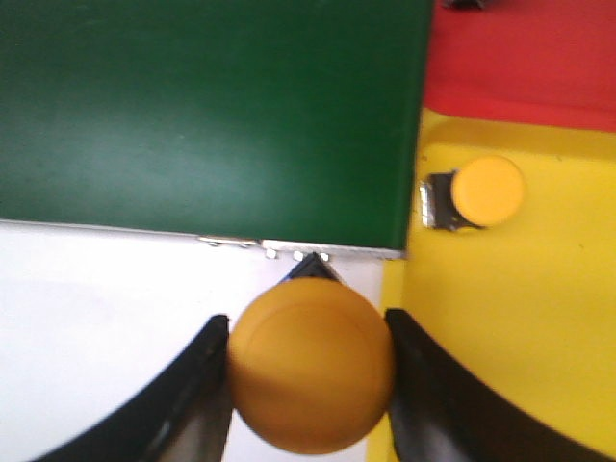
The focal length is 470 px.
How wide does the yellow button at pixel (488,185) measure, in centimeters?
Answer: around 3.7cm
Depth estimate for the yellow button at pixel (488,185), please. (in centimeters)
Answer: around 24.3cm
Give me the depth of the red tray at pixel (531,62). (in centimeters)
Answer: around 32.9cm
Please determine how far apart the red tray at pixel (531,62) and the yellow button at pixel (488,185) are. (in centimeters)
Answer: around 13.9cm
